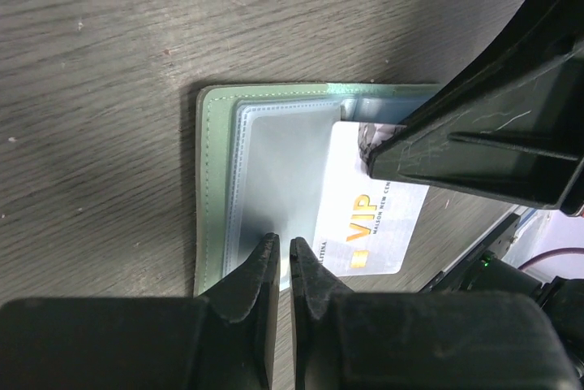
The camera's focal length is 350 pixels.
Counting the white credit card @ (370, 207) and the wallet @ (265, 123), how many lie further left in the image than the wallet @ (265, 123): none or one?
none
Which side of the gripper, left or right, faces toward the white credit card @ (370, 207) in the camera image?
right
